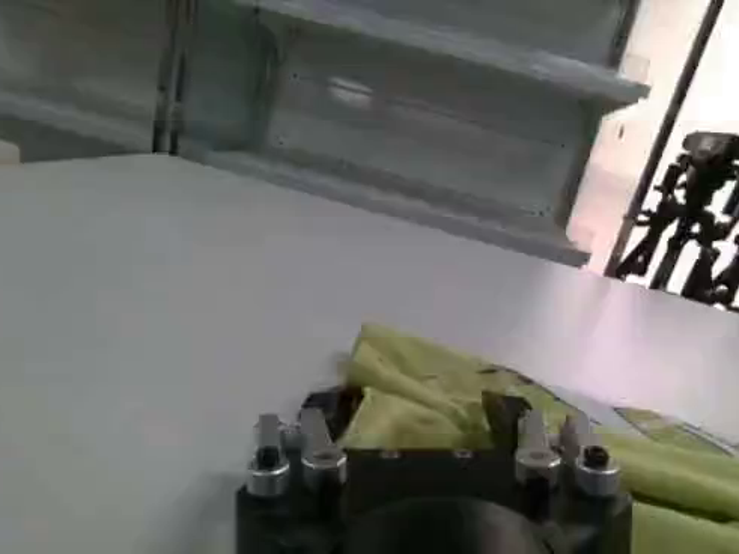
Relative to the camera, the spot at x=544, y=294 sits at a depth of 0.474 metres.
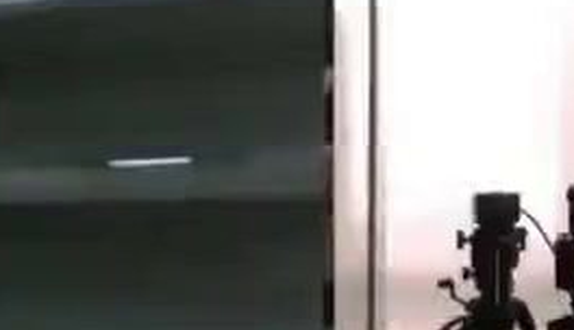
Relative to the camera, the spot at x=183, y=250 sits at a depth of 1.528 metres.
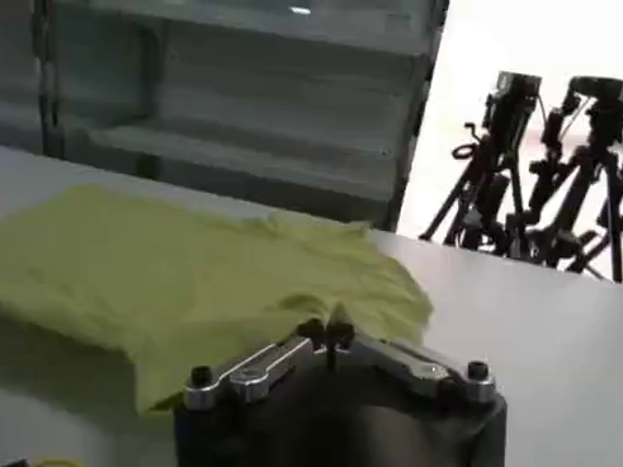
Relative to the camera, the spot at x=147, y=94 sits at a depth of 1.482 metres.
